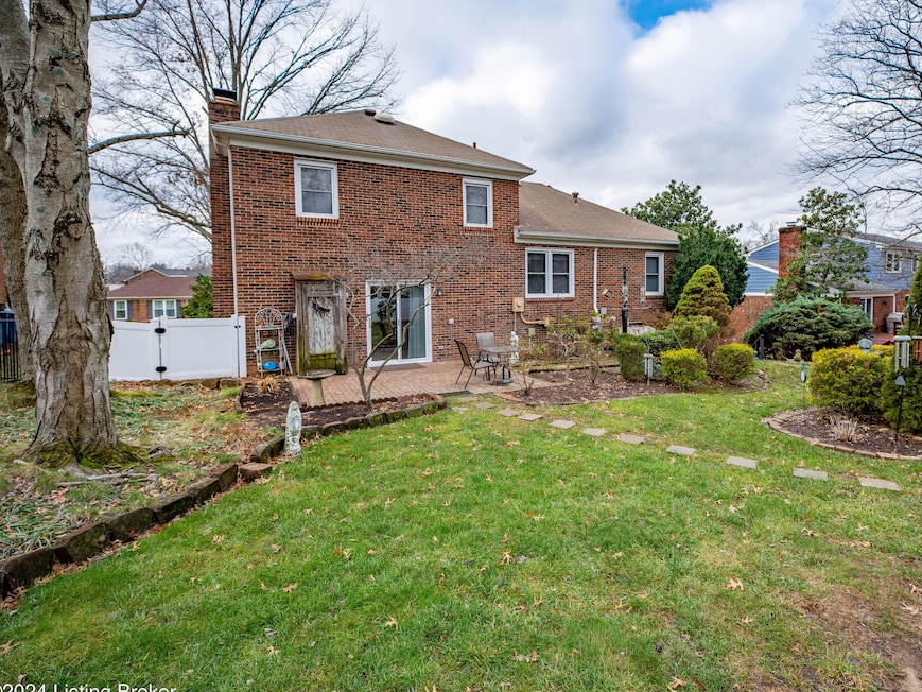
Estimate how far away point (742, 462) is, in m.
5.668
